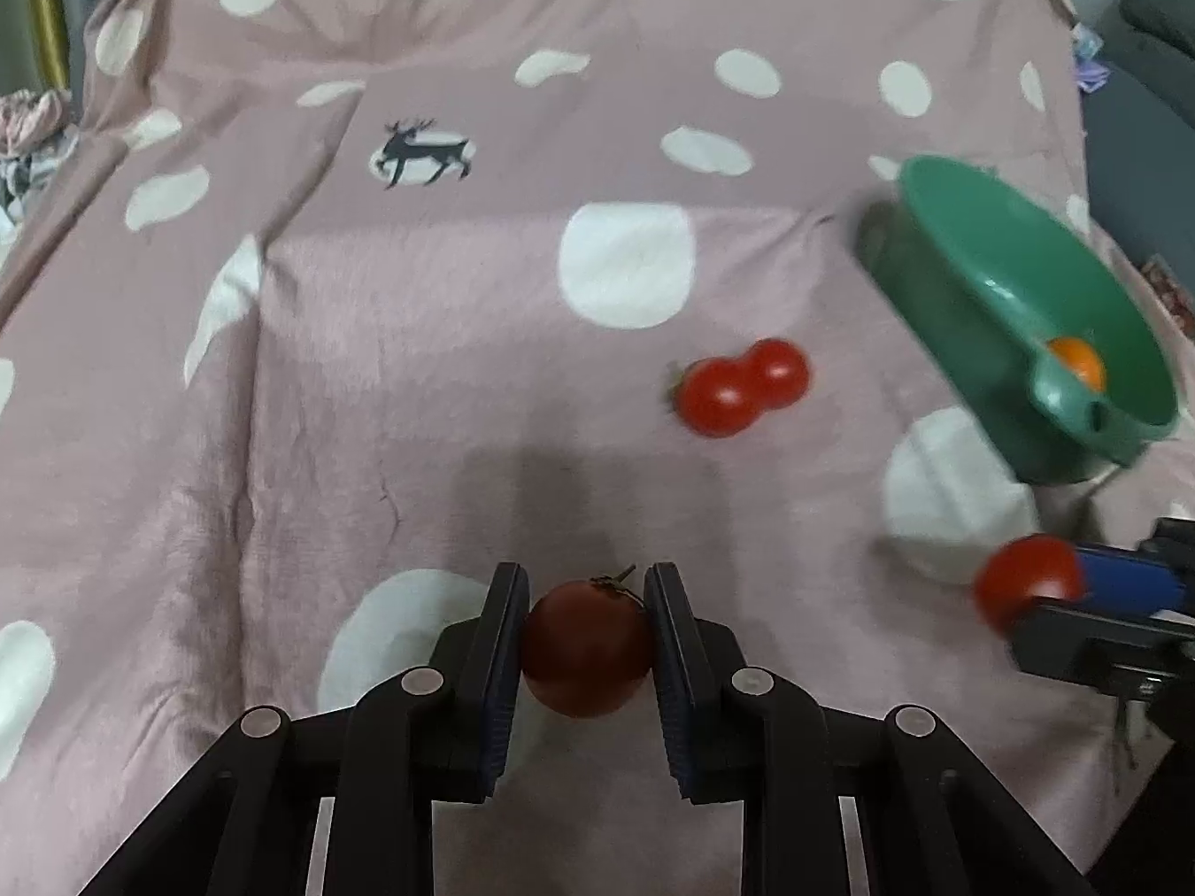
Question: Teleop here, how wide is the dark tomato seen at (713,397) so I can set the jaws? Answer in a sentence.
Answer: My estimate is 28 mm.

Question: how far away is the dark tomato seen at (713,397) from the camera in this shot
Tell me briefly.
Answer: Maybe 188 mm.

